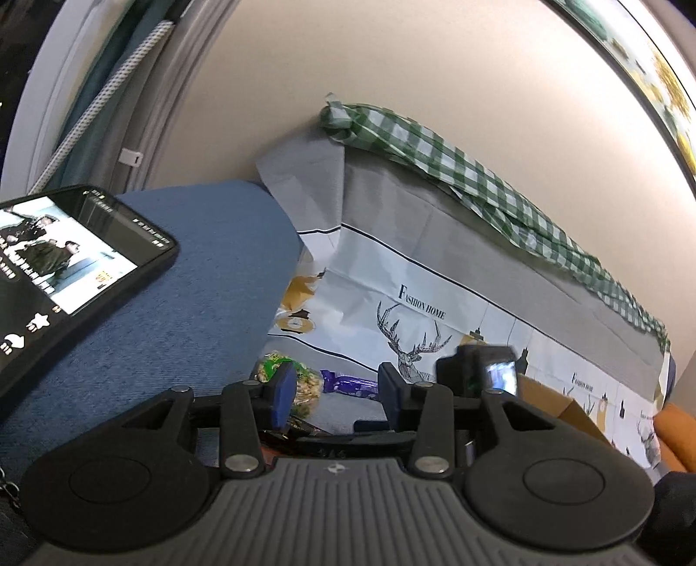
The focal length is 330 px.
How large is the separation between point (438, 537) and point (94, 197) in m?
0.205

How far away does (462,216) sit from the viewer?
651mm

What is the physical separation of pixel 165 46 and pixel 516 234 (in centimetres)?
84.5

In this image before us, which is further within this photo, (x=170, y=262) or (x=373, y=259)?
(x=373, y=259)

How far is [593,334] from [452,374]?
889 millimetres

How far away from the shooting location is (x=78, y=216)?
0.387ft

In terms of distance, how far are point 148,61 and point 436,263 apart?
2.385ft

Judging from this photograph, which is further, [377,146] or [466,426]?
[377,146]

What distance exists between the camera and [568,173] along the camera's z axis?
2.537 ft

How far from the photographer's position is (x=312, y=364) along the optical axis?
45.0 cm

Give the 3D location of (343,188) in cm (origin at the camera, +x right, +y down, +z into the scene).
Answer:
(1.0, -19.7, 60.1)

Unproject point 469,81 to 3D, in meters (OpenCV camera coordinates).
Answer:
(0.361, -0.578, 0.705)

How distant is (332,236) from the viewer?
1.822 feet

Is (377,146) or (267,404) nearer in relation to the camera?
(267,404)

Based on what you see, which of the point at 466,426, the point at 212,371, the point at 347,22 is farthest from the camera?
the point at 347,22

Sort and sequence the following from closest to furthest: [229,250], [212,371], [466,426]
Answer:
[466,426] < [212,371] < [229,250]

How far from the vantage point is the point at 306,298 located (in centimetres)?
59.2

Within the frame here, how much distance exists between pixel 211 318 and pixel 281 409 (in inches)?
3.43

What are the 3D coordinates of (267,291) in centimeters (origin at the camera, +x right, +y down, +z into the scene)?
(-6.4, 0.0, 28.6)

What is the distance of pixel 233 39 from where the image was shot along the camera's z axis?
66.0 centimetres

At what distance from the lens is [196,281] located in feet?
0.582

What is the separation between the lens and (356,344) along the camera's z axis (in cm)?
56.4

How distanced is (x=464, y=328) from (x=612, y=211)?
30.41 inches
